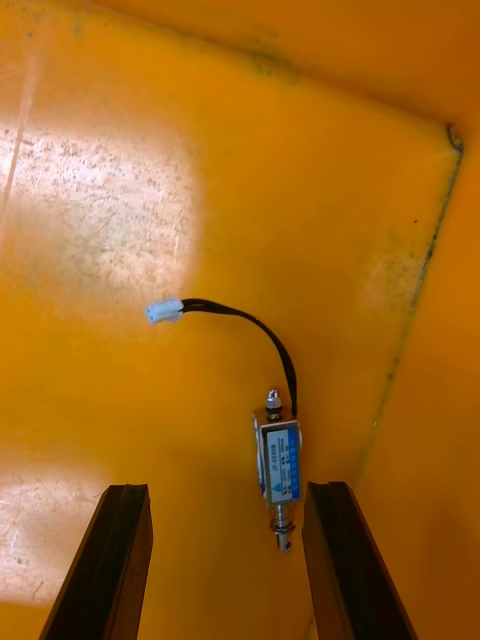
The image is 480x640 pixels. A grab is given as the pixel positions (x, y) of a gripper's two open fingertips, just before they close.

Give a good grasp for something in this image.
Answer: [[228, 479], [322, 468]]

